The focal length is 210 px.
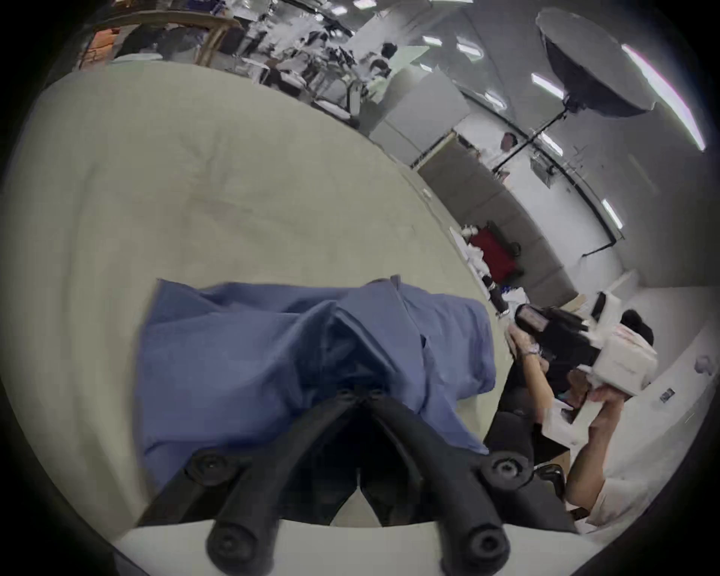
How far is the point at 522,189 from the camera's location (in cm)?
482.5

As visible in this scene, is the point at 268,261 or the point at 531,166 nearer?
the point at 268,261

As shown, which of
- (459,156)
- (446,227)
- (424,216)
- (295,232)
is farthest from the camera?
(459,156)

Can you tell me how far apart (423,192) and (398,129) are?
2.555m

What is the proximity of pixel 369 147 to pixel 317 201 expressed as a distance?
662mm

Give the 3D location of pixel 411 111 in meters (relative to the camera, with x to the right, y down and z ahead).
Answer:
(0.723, -2.529, 2.305)

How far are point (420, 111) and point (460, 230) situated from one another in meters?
2.679

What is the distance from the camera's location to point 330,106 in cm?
202.4

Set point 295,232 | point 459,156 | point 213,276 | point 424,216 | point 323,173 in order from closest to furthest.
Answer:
point 213,276 → point 295,232 → point 323,173 → point 424,216 → point 459,156

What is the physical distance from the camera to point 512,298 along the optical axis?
769 millimetres

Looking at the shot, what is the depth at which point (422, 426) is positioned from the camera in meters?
0.068

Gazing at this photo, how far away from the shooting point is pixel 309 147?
1.150 feet

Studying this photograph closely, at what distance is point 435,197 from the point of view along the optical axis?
1.041 metres

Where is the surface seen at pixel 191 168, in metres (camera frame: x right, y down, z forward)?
(-0.171, -0.121, 0.148)

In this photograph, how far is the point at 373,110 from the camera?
2.577 metres

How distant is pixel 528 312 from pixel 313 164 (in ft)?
1.307

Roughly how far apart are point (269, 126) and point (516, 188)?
24.066ft

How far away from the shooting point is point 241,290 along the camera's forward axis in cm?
12.8

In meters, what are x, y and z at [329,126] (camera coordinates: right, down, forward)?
(-0.104, -0.528, 0.561)

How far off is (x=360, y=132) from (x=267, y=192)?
343.0cm

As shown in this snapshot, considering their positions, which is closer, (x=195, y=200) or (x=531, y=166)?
(x=195, y=200)

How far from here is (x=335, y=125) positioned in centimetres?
62.3
